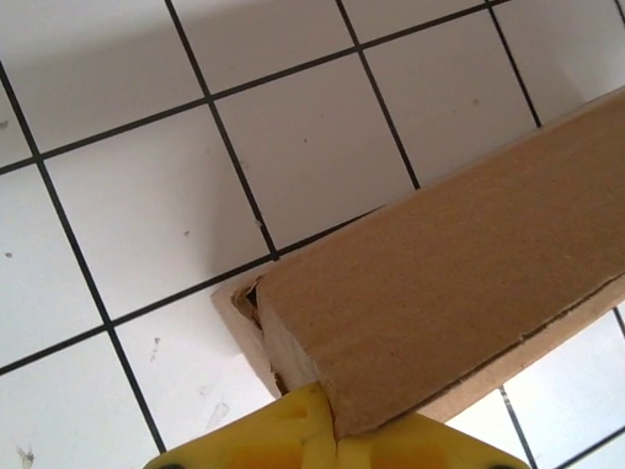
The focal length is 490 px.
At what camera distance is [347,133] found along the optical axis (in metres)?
0.30

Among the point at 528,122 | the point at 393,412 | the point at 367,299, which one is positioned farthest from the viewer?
the point at 528,122

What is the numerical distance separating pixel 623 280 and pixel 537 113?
267 mm

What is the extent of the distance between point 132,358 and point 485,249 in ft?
0.74

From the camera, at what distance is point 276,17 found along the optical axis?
0.30 meters

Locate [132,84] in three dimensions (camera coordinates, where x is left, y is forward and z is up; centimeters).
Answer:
(10.3, 28.1, 8.6)

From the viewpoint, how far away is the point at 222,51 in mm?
292

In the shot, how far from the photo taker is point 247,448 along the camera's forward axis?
7.2cm

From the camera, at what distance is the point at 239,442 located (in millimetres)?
71

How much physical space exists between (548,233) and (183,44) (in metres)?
0.25

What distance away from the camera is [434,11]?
1.043ft

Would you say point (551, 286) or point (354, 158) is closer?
point (551, 286)

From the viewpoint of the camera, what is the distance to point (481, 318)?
0.281ft

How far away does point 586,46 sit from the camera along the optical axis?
1.104 feet

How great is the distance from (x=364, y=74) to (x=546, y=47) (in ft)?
0.44

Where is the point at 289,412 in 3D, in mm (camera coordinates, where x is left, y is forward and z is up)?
(4, 81, -30)

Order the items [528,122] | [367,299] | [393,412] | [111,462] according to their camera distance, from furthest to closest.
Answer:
[528,122]
[111,462]
[367,299]
[393,412]

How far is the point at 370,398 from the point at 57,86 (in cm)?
27.2

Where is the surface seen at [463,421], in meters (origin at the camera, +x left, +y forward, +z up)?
(-0.094, 0.299, -0.117)

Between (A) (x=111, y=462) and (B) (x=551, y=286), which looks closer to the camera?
(B) (x=551, y=286)

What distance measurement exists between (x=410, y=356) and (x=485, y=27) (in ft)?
1.00

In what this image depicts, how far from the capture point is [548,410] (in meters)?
0.31

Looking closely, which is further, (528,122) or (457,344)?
(528,122)
